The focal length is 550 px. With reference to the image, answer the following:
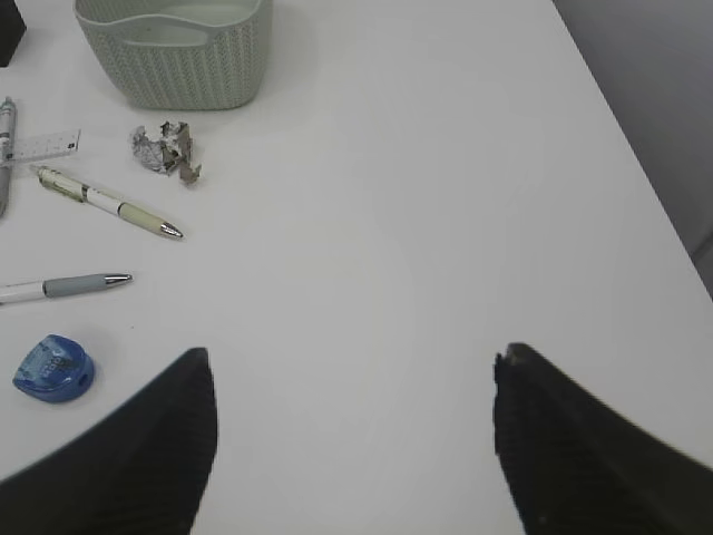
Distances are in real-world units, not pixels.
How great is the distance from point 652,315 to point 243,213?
31.3 centimetres

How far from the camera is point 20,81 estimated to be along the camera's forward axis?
519mm

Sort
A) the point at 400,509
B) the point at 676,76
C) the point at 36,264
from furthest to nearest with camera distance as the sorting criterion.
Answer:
the point at 676,76
the point at 36,264
the point at 400,509

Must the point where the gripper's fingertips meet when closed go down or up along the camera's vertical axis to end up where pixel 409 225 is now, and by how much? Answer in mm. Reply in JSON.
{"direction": "up", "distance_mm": 42}

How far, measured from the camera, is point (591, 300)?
0.399 metres

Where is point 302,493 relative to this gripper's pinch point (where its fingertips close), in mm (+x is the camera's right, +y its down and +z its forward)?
(-31, 115, 192)

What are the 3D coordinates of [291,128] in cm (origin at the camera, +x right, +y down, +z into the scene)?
(-6.2, -10.7, 49.6)

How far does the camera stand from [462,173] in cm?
47.0

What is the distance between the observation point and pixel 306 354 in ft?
1.191

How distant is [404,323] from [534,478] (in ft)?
0.928

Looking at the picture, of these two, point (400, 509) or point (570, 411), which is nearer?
point (570, 411)

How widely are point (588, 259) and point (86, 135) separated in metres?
0.431

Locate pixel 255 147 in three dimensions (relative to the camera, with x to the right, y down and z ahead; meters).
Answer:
(-0.091, -0.087, 0.480)

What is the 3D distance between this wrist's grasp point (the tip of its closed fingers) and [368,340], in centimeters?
25.4

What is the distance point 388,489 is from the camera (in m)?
0.316

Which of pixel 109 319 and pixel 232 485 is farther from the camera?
pixel 109 319

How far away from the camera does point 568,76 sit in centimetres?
55.7

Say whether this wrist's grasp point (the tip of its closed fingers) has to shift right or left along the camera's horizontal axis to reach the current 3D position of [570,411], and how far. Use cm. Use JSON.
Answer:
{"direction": "right", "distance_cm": 3.5}

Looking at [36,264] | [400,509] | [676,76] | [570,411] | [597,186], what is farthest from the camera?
[676,76]

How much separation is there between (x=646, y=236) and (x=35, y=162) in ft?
1.643

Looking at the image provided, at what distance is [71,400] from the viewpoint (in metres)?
0.339

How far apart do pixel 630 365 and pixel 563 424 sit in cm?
32.5

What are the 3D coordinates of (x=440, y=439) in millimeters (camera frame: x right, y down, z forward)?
(50, 117, 334)

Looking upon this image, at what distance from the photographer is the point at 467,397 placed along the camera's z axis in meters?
0.351

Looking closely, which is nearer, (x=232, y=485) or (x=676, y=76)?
(x=232, y=485)

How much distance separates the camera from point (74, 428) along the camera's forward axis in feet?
1.082

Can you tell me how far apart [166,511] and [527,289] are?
1.143ft
